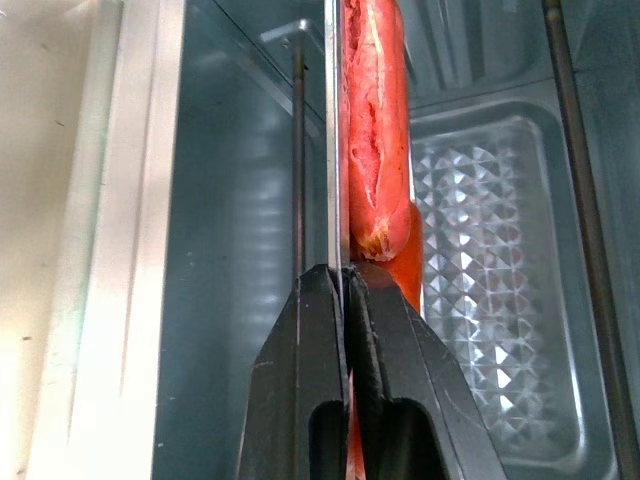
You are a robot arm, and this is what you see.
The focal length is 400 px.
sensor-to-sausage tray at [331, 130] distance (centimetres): 9.7
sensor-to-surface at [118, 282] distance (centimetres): 12.5
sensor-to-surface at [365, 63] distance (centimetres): 10.9
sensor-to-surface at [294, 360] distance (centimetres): 6.4
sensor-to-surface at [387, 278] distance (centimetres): 8.2
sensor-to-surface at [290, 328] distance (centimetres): 7.0
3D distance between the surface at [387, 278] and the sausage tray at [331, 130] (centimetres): 4.0
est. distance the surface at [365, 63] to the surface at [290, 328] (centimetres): 7.7
